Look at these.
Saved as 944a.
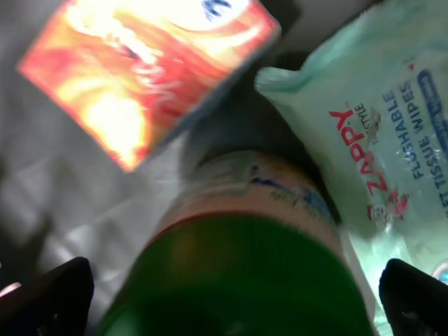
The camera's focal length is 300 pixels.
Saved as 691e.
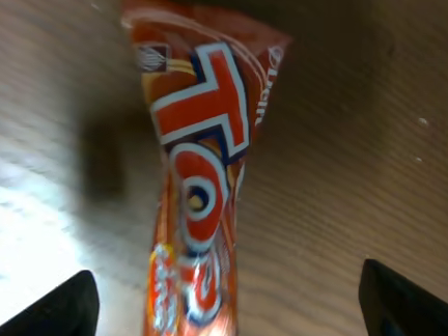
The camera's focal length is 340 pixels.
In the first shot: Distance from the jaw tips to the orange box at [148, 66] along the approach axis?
2.8 cm ahead.
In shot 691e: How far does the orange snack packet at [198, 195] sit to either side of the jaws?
Best guess: 0.6 cm left.
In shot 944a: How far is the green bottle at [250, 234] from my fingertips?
roughly 3.4 cm
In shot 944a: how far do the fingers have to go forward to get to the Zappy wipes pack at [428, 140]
Estimated 2.4 cm.
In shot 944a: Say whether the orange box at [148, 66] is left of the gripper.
yes
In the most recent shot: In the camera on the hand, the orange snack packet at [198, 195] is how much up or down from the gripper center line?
A correction of 2.5 cm up.
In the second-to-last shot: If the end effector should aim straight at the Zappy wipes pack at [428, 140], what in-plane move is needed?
Approximately 6.6 cm right and 3.6 cm up.
